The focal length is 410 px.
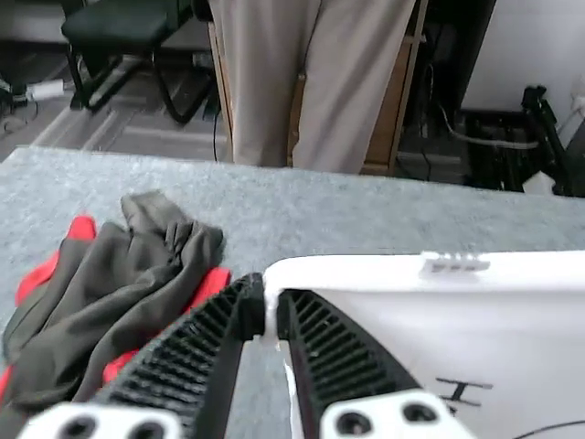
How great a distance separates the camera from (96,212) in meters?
0.487

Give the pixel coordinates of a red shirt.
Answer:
(82, 229)

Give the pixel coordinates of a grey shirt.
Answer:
(110, 283)

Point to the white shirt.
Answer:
(439, 311)

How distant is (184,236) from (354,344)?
0.341 m

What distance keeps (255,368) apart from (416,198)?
248 millimetres

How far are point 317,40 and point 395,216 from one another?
364 millimetres

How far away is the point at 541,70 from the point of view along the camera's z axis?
1.246 meters

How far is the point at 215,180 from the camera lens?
0.529m

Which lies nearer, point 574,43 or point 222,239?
point 222,239

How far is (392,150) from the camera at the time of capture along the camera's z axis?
1.182m

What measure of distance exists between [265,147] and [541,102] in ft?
3.104

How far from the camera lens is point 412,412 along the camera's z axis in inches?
2.96

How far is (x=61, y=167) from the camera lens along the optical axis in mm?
560

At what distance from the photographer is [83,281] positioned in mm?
371

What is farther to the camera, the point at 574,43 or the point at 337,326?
the point at 574,43

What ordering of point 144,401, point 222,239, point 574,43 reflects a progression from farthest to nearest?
point 574,43 > point 222,239 > point 144,401

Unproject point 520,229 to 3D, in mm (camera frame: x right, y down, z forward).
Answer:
(235, 14, 410)

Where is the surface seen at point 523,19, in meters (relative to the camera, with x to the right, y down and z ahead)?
(0.679, -0.547, 1.164)

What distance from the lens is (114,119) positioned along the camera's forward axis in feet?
5.642
